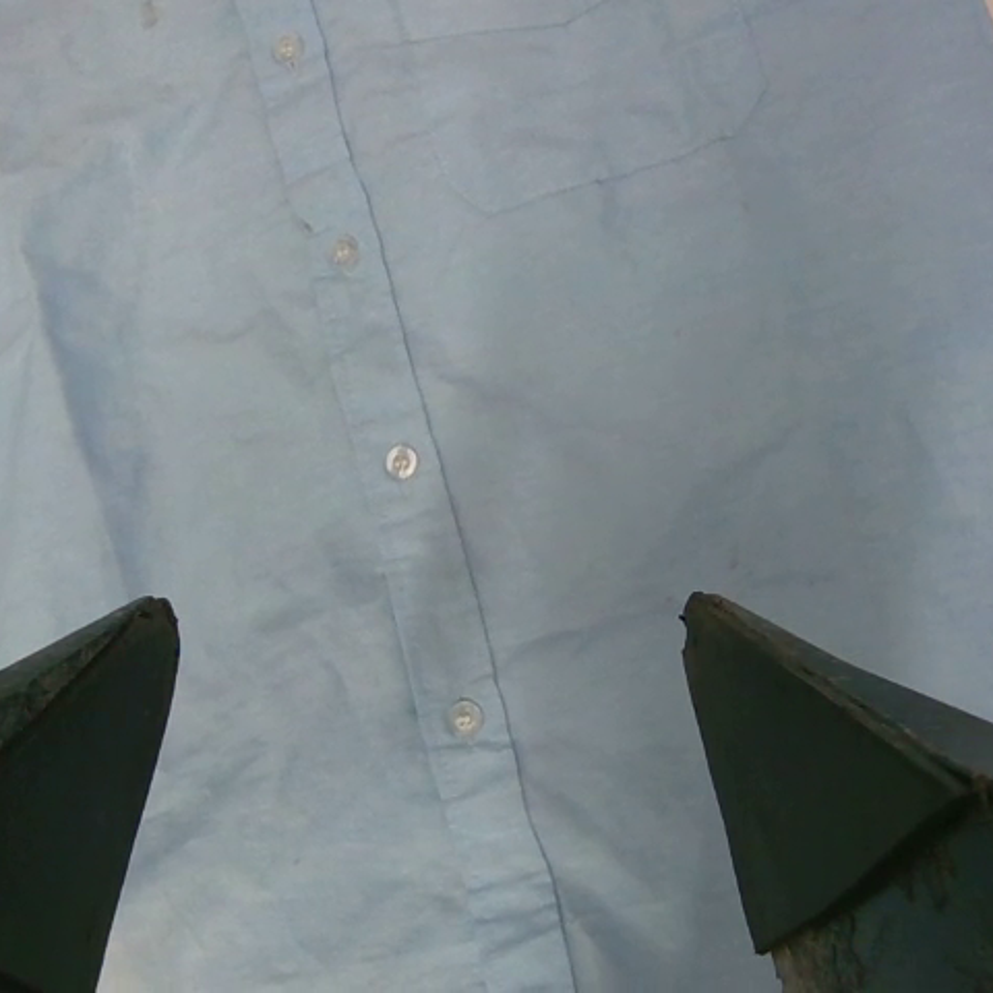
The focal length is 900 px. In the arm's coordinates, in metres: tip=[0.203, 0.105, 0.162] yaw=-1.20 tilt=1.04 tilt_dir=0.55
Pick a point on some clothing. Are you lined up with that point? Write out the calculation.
Clothing: pixel (458, 321)
Going straight down, the gripper lands at: (570, 621)
Offset right in the image ≈ -0.037 m
Offset up in the image ≈ 0.108 m
Image right, in the arm's axes = (cos(yaw), sin(yaw)) = (cos(-1.20), sin(-1.20)) = (0.362, -0.932)
Image up, in the arm's axes = (-sin(yaw), cos(yaw)) = (0.932, 0.362)
Move = offset right * image right + offset up * image up = -0.037 * (0.362, -0.932) + 0.108 * (0.932, 0.362) = (0.087, 0.074) m
Goal = tip + move = (0.203, 0.105) + (0.087, 0.074) = (0.290, 0.179) m
Distance to move = sqrt(0.087^2 + 0.074^2) = 0.114 m
Lined up (within 0.02 m)? 0.114 >= 0.02, so no
